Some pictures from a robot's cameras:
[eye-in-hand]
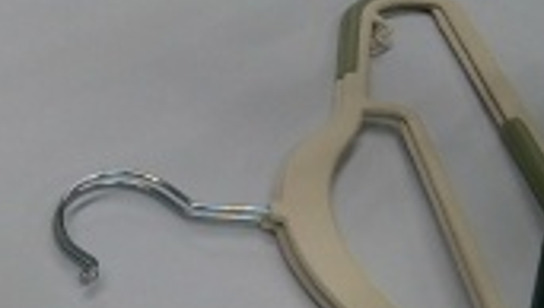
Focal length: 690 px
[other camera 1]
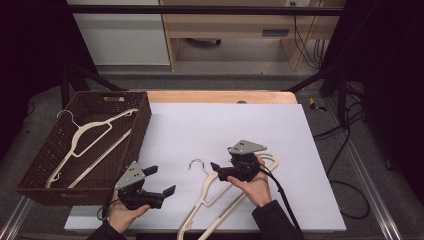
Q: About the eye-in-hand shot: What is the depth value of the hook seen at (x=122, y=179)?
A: 263 mm
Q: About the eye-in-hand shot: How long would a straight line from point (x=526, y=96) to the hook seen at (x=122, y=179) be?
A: 220 mm
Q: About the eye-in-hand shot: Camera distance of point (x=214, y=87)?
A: 329 mm
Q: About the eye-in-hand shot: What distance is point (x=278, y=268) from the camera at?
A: 245 mm
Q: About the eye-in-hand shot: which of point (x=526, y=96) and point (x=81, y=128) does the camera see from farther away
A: Point (x=526, y=96)
